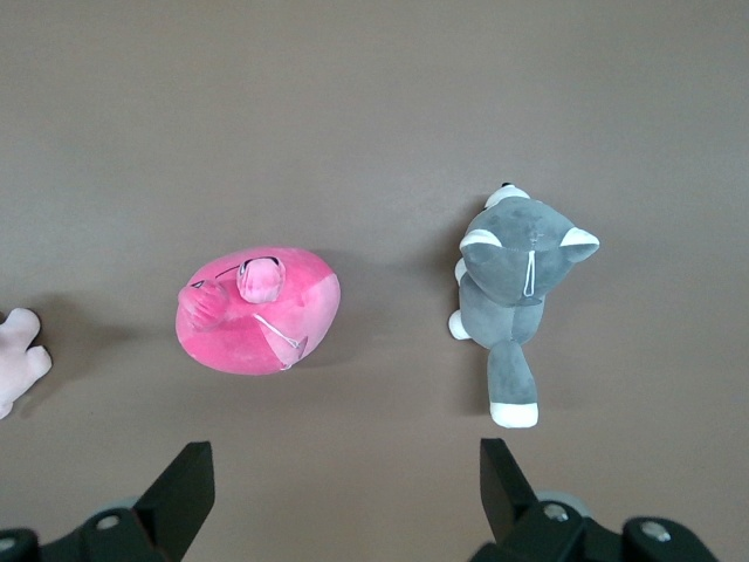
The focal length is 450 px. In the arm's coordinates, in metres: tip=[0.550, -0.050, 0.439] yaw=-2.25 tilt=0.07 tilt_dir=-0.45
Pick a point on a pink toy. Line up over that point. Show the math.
Pink toy: at (259, 307)
Where the gripper would land: (371, 310)
Error right in the image ~ -0.108 m
Error up in the image ~ 0.023 m
Image right, in the arm's axes = (cos(yaw), sin(yaw)) = (cos(-2.25), sin(-2.25)) = (-0.628, -0.778)
Image up, in the arm's axes = (-sin(yaw), cos(yaw)) = (0.778, -0.628)
Move = error right * image right + error up * image up = -0.108 * (-0.628, -0.778) + 0.023 * (0.778, -0.628) = (0.086, 0.070) m
New position = tip + move = (0.550, -0.050) + (0.086, 0.070) = (0.636, 0.020) m
Length of the move = sqrt(0.086**2 + 0.070**2) = 0.111 m
Lined up already (within 0.02 m)? 0.111 >= 0.02, so no
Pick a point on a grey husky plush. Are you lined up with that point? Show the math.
Grey husky plush: at (519, 248)
Where the gripper would land: (371, 310)
Error right in the image ~ 0.151 m
Error up in the image ~ 0.077 m
Image right, in the arm's axes = (cos(yaw), sin(yaw)) = (cos(-2.25), sin(-2.25)) = (-0.628, -0.778)
Image up, in the arm's axes = (-sin(yaw), cos(yaw)) = (0.778, -0.628)
Move = error right * image right + error up * image up = 0.151 * (-0.628, -0.778) + 0.077 * (0.778, -0.628) = (-0.035, -0.166) m
New position = tip + move = (0.550, -0.050) + (-0.035, -0.166) = (0.515, -0.216) m
Length of the move = sqrt((-0.035)**2 + (-0.166)**2) = 0.170 m
Lined up (within 0.02 m)? 0.170 >= 0.02, so no
